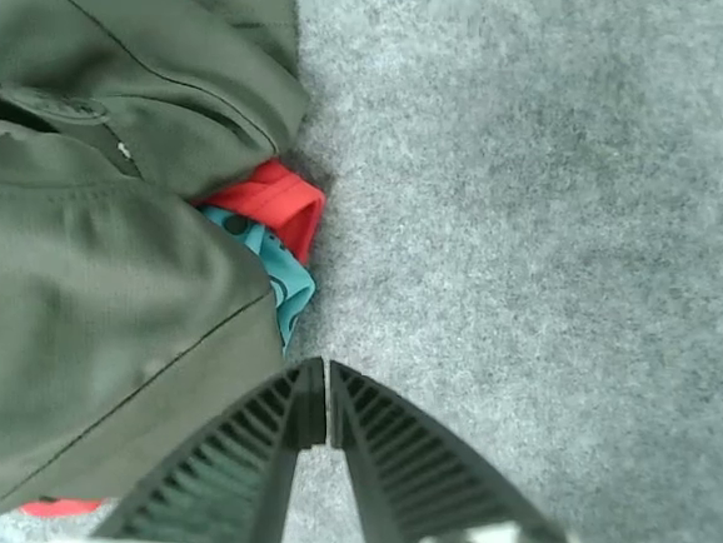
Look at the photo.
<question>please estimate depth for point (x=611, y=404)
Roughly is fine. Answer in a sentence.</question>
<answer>In camera coordinates, point (x=611, y=404) has a depth of 25 cm.</answer>
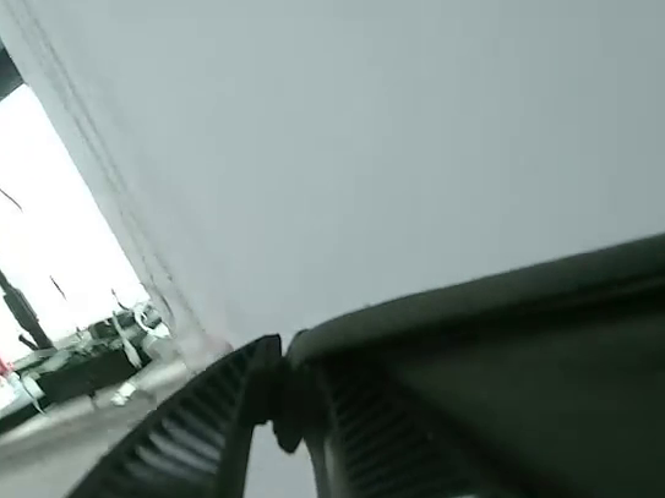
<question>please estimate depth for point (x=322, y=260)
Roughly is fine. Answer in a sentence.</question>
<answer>In camera coordinates, point (x=322, y=260) has a depth of 58 cm.</answer>
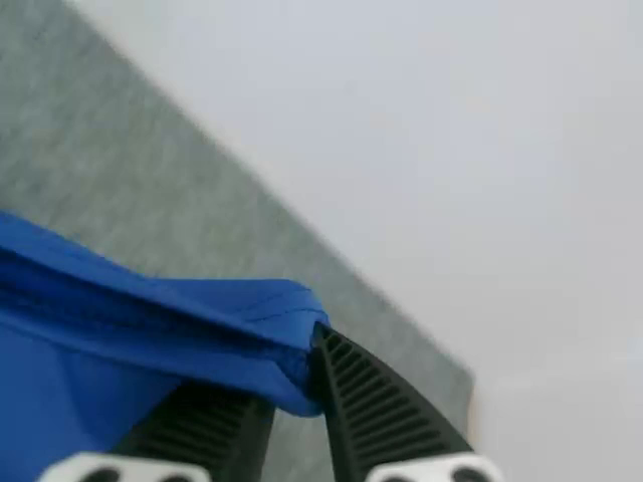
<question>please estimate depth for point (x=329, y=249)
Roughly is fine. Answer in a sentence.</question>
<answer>In camera coordinates, point (x=329, y=249) has a depth of 49 cm.</answer>
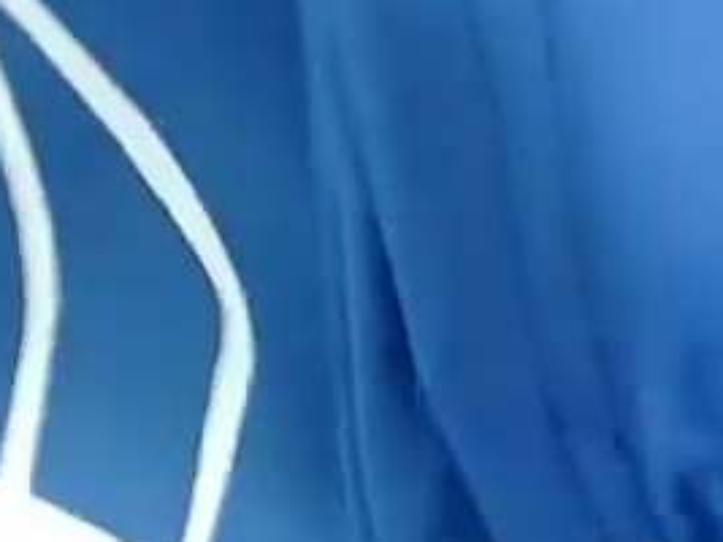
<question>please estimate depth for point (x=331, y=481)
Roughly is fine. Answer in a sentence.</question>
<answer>In camera coordinates, point (x=331, y=481) has a depth of 13 cm.</answer>
